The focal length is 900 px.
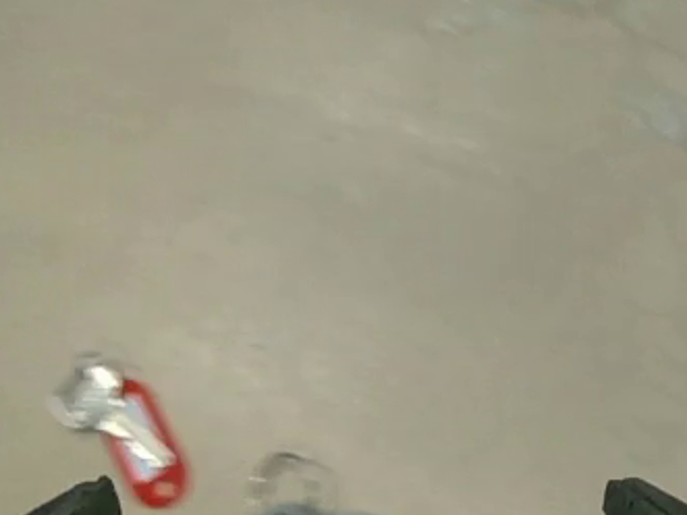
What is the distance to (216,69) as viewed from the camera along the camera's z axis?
348 mm

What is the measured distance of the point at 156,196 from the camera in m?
0.34

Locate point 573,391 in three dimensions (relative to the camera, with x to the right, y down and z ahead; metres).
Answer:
(0.073, 0.042, 0.280)

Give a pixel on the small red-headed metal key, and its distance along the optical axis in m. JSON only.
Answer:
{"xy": [142, 445], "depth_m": 0.316}

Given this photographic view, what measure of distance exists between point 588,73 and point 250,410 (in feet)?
0.53

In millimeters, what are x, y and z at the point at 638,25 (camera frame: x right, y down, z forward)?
(99, -77, 306)

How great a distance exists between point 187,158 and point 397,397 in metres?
0.12

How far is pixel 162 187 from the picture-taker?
34.1 cm

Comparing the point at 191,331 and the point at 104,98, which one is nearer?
the point at 191,331

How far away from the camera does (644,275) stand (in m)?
0.28

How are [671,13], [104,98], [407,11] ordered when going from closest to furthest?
[671,13]
[407,11]
[104,98]

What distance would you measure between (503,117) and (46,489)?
208 millimetres

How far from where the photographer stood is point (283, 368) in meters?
0.31

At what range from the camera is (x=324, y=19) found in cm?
34.0

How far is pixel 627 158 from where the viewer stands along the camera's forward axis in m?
0.29

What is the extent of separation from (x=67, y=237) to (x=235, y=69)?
0.295ft

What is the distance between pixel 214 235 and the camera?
0.33 m

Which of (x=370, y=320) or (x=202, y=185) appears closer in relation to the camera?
(x=370, y=320)
